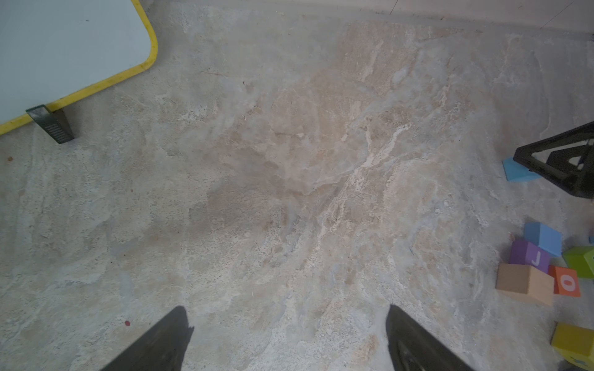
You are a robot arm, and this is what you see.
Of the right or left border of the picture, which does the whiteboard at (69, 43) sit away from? right
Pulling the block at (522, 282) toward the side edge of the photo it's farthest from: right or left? left
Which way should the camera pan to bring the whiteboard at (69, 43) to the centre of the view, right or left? left
